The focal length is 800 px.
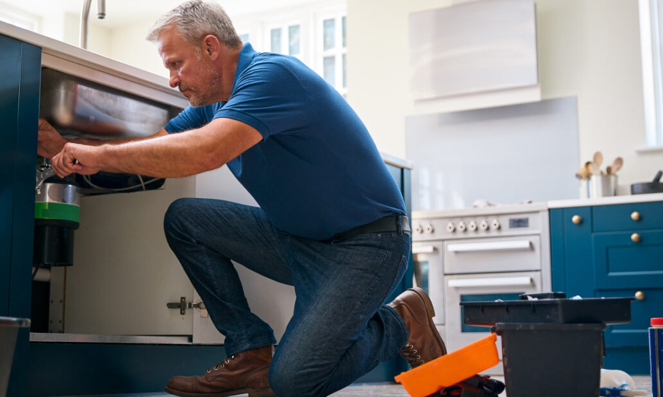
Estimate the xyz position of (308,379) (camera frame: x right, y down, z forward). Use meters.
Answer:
(-0.05, 0.43, 1.88)

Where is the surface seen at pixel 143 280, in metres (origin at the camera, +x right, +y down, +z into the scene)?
(-0.57, 0.25, 2.39)

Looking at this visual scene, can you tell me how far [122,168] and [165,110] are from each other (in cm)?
70

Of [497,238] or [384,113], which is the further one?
[384,113]

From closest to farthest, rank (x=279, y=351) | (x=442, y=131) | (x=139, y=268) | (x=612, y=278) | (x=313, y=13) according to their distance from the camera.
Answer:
(x=279, y=351), (x=139, y=268), (x=612, y=278), (x=442, y=131), (x=313, y=13)

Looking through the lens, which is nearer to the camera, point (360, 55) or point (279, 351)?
point (279, 351)

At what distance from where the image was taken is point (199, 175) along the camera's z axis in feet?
7.60

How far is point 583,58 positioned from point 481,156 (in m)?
0.84

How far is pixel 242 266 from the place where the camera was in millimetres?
2415

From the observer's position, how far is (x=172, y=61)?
1.97 metres

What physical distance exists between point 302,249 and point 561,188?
3.00 meters

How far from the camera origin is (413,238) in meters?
4.44

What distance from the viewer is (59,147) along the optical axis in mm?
2095

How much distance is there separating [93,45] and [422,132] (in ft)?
10.2

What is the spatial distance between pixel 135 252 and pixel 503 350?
1.28 metres

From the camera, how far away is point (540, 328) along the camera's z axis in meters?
1.50

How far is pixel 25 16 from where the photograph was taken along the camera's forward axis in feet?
20.9

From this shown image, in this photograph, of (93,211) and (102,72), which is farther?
(93,211)

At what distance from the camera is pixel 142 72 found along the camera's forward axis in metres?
2.17

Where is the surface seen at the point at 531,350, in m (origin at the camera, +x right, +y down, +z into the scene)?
(0.38, 0.29, 1.51)

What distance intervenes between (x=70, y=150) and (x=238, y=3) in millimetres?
4719

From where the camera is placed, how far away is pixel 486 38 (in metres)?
4.82

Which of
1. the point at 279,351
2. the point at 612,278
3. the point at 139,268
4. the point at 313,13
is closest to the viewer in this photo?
the point at 279,351
